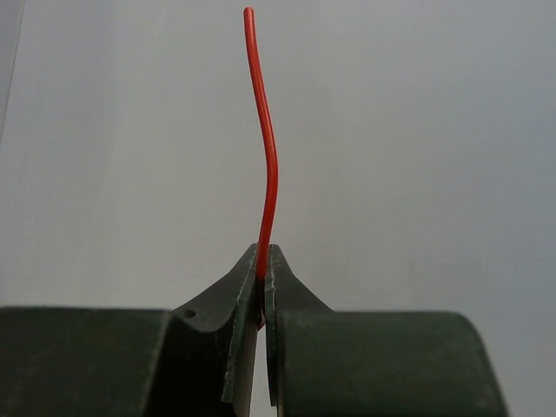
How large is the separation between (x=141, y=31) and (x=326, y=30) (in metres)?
0.19

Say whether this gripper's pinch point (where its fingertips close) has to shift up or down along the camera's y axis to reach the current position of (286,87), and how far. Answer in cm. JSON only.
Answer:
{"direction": "up", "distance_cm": 10.0}

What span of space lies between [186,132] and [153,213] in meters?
0.09

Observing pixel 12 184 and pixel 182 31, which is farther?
pixel 12 184

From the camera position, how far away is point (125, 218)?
0.35 m

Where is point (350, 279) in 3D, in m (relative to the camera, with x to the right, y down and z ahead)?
(0.046, 0.042, 0.217)

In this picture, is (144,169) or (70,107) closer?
(144,169)

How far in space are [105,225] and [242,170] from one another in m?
0.20

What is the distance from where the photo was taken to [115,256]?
363mm

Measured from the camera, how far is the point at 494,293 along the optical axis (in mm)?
179

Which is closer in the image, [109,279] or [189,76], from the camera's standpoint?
[189,76]

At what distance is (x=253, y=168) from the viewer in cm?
24.7

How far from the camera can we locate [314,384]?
1.21 inches

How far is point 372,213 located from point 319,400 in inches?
7.21

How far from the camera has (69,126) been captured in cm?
38.6

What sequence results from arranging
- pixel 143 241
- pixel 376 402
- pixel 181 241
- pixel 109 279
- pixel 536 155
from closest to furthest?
pixel 376 402 < pixel 536 155 < pixel 181 241 < pixel 143 241 < pixel 109 279

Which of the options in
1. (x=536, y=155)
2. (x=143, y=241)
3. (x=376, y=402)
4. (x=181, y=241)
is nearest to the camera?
(x=376, y=402)

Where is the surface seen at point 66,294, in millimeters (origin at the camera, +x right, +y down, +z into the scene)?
(-270, 103, 429)

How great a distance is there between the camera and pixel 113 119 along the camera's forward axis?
0.34m

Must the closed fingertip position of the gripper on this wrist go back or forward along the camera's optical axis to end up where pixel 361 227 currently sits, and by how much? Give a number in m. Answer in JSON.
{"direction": "forward", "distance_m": 0.059}

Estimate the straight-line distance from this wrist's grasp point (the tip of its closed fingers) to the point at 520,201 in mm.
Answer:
132

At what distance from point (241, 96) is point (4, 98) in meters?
0.41

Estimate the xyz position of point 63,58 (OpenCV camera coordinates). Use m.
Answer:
(-0.240, -0.173, 0.375)

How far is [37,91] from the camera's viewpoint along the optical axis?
41.5 centimetres

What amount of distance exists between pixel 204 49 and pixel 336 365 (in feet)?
0.90

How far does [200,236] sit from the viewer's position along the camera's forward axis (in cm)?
29.0

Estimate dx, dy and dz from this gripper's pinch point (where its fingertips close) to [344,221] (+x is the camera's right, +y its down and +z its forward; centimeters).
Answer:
(4.8, -1.2, 6.5)
